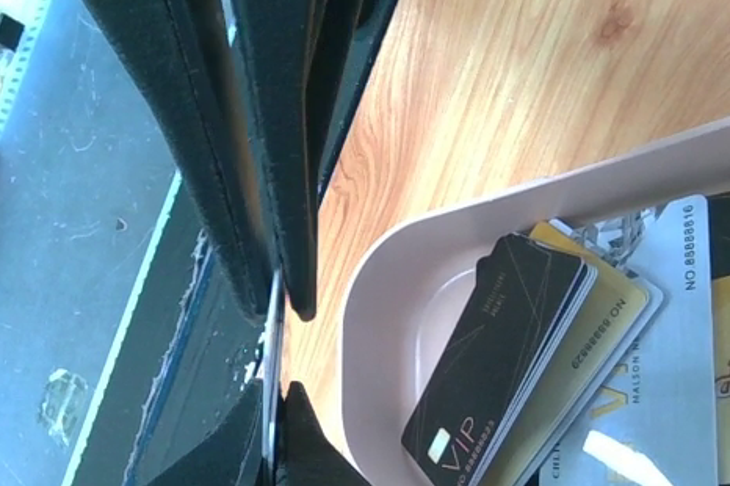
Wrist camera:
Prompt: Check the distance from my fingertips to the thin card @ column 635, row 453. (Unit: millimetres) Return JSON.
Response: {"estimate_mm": 106}

